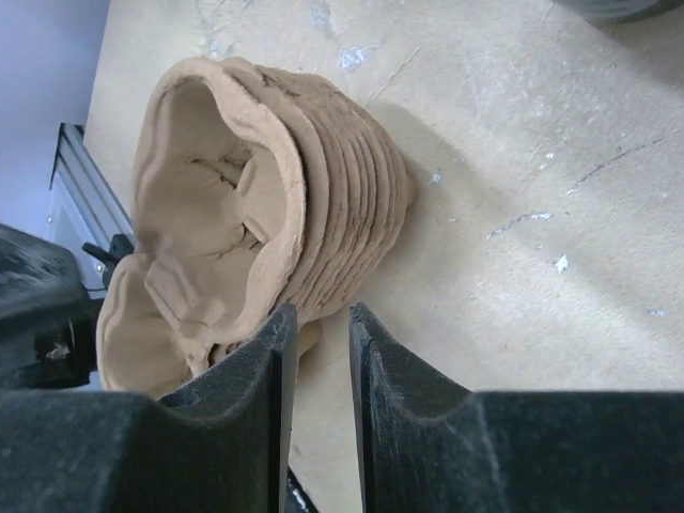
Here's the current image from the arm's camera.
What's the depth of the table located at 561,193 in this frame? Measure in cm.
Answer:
Roughly 19.4 cm
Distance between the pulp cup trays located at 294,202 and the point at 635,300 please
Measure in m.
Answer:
Roughly 0.135 m
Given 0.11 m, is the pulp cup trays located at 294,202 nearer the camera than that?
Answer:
No
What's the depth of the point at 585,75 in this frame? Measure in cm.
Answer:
Roughly 18.5 cm
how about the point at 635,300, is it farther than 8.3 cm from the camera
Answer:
Yes
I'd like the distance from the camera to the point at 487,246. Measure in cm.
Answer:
Roughly 21.7 cm
